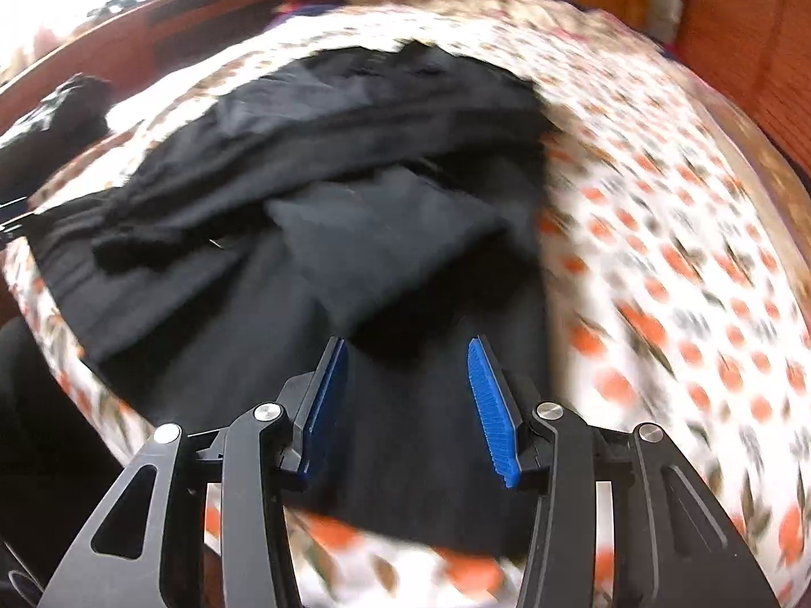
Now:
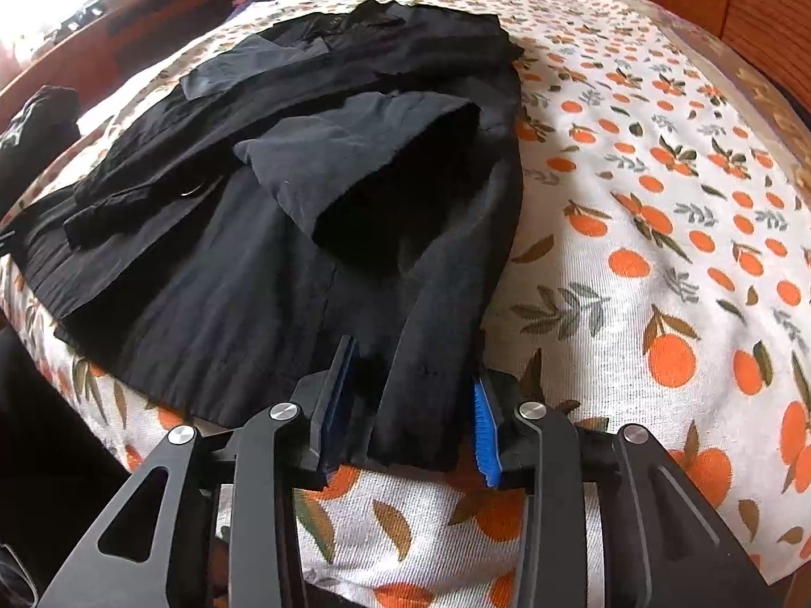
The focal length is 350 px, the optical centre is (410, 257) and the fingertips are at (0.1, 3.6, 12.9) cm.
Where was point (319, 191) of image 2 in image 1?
[352, 289]
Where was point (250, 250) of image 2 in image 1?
[281, 329]
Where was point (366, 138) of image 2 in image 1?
[400, 236]
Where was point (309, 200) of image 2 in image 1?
[342, 297]
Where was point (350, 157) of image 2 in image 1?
[384, 256]
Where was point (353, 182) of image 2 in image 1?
[385, 287]
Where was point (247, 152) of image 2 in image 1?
[280, 215]
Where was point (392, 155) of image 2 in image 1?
[424, 268]
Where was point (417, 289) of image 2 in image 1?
[439, 393]
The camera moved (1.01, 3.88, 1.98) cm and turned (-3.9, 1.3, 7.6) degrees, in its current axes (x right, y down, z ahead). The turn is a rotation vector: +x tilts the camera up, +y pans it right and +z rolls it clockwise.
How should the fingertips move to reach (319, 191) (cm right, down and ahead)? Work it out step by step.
Same point in image 1: (352, 289)
Lens distortion: small
Corrected for the turn = (352, 289) rotated by (3.9, -1.3, -7.6) degrees = (347, 273)
Disparity in y = 273 - 191 = 82 px
Pixels from centre = 273 - 257 = 16 px
Depth = (focal length * move down - pixels from centre * move ahead) / disparity = (350 * 3.88 - 16 * 1.98) / 82 = (1358 - 31.68) / 82 = 1326.32 / 82 = 16.2 cm
Right of the camera ≈ -4.4 cm
Down from the camera ≈ -3.2 cm
Offset = (right, down, depth) - fingertips = (-4.4, -3.2, 16.2) - (0.1, 3.6, 12.9) = (-4.5, -6.8, 3.3) cm
Between the fingers? no
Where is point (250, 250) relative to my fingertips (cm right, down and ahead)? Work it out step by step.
Same point in image 1: (281, 329)
Lens distortion: too large to triangulate
Depth by eye ≈ 15.8 cm
Right of the camera ≈ -7.8 cm
Down from the camera ≈ -0.4 cm
Offset = (right, down, depth) - fingertips = (-7.8, -0.4, 15.8) - (0.1, 3.6, 12.9) = (-7.9, -4.0, 2.9) cm
Between the fingers? no
